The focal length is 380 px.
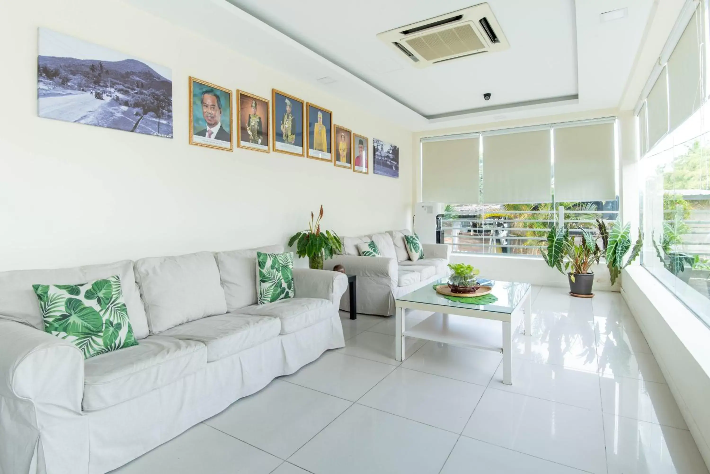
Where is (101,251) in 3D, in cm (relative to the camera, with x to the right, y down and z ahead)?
(-179, 10, 272)

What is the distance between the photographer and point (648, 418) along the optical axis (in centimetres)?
224

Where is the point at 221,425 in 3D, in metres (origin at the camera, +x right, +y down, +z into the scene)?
(-0.77, 1.09, 2.22)

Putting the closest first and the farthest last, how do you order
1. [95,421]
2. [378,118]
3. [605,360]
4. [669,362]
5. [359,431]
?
1. [95,421]
2. [359,431]
3. [669,362]
4. [605,360]
5. [378,118]

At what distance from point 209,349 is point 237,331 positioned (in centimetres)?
22

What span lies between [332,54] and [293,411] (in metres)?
3.49

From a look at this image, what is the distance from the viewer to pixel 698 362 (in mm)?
1989

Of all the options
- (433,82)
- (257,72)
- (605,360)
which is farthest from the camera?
(433,82)

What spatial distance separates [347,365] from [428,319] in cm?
95

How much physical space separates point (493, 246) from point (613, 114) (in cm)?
273

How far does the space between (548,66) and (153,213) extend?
4.46m

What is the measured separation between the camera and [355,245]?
195 inches

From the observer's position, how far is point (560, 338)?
12.0 ft

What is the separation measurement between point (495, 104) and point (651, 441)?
5.06 m

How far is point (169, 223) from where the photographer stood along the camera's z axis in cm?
315

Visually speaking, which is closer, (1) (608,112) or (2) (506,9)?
(2) (506,9)

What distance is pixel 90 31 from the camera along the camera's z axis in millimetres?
2621

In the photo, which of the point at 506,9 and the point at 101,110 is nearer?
the point at 101,110

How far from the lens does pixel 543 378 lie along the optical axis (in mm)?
2783

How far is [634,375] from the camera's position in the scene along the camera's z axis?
9.29ft

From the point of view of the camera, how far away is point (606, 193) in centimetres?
589

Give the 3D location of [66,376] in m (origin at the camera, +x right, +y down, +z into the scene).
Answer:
(-1.24, 0.60, 1.65)

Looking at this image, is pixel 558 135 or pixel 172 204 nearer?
pixel 172 204
